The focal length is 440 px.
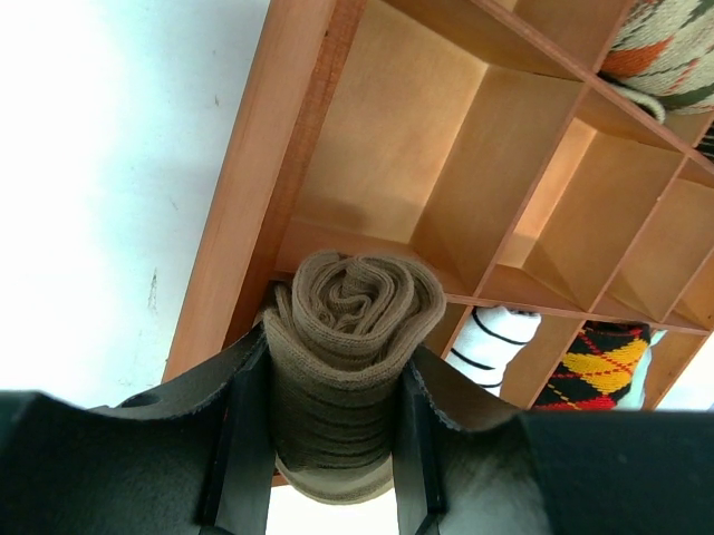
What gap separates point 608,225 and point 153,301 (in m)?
0.204

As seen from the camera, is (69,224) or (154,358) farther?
(154,358)

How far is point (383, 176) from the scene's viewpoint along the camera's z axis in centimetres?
17.4

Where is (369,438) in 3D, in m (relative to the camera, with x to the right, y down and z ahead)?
(0.004, 0.042, 0.108)

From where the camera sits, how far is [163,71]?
0.408ft

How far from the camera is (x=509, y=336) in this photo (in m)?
0.176

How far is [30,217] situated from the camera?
0.417ft

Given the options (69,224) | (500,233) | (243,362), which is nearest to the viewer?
(243,362)

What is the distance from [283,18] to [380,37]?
4.0cm

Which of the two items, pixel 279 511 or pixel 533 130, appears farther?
pixel 279 511

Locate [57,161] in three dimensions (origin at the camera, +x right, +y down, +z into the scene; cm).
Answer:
(-8.5, -3.1, 12.3)

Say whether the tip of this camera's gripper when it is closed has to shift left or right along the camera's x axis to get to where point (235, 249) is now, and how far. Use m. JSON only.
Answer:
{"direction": "left", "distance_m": 0.028}

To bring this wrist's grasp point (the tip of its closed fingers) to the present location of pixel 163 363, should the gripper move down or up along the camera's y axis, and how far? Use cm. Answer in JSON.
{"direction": "down", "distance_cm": 2.0}

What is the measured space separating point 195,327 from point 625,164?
202 millimetres

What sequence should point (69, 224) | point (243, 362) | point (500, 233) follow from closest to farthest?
1. point (243, 362)
2. point (69, 224)
3. point (500, 233)

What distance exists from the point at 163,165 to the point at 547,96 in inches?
5.11

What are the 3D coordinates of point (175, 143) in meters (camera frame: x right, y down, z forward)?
(-0.056, -0.040, 0.136)

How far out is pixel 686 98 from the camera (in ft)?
0.566

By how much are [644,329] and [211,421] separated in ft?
0.788

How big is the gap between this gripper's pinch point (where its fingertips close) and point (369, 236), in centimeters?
4.9

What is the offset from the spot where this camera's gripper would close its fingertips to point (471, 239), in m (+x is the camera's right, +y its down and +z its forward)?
(0.051, -0.030, 0.020)

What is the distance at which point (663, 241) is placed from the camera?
0.846 ft

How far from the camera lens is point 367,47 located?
0.145 metres

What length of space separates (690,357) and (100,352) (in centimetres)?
37.1

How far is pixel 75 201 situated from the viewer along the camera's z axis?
130 millimetres

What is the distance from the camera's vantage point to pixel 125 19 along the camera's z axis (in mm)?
115

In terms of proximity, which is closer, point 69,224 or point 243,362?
point 243,362
